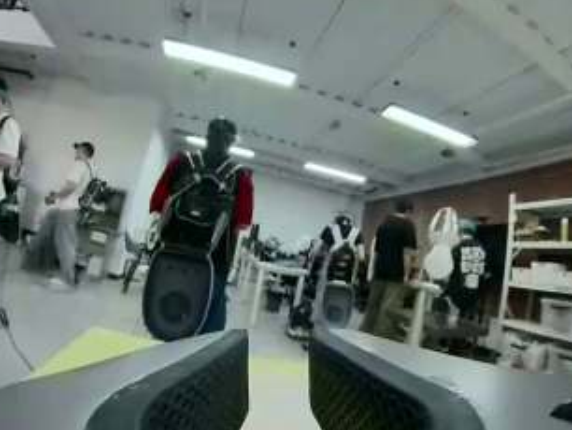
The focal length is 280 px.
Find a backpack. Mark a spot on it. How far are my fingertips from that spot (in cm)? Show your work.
Where the fingertips would meet: at (299, 322), depth ≈ 11.0 cm
Backpack: at (197, 215), depth ≈ 141.8 cm
Ahead = object depth − fingertip depth = 141.8 − 11.0 = 130.8 cm
Right of the fingertips ≈ -43.2 cm
Down from the fingertips ≈ 6.9 cm
Total distance = √(ahead² + right² + down²) = √(130.8² + (-43.2)² + 6.9²) = 137.9 cm
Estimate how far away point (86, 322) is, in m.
2.111
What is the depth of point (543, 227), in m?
2.355
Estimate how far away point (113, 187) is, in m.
3.813
